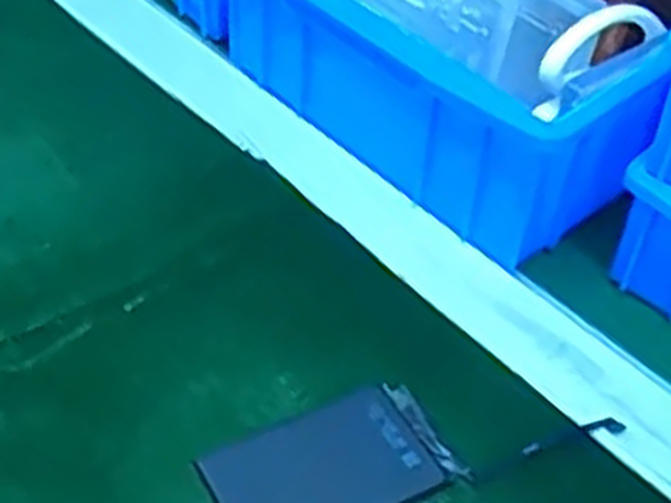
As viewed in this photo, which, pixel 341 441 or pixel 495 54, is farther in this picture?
pixel 495 54

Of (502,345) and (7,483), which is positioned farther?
(502,345)

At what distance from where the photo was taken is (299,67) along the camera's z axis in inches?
19.94

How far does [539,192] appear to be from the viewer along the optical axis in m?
0.434

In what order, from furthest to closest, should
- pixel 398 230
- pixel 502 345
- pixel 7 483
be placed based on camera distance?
pixel 398 230
pixel 502 345
pixel 7 483

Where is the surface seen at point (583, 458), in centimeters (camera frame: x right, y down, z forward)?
(8.7, 7.3, 39.4)

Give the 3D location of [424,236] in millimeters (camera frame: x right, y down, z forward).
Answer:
(37, -7, 469)

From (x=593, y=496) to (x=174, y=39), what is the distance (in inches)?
13.42

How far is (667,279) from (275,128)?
0.661 feet

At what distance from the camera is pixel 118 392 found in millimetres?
397

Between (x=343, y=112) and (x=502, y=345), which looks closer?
(x=502, y=345)

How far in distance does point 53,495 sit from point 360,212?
187 mm

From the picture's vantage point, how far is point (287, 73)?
0.514 metres

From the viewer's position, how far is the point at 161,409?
395 mm

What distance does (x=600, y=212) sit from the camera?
48.6cm

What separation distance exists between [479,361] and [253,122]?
18.2cm

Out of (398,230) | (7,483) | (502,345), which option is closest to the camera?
(7,483)

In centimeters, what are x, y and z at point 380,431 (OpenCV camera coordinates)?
(1.5, 6.6, 39.6)

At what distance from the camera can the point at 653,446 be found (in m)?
0.405

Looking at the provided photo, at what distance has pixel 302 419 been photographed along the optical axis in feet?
1.311

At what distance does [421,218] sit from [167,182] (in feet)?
0.383

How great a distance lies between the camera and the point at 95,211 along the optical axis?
468 millimetres

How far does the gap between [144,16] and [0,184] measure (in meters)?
0.167
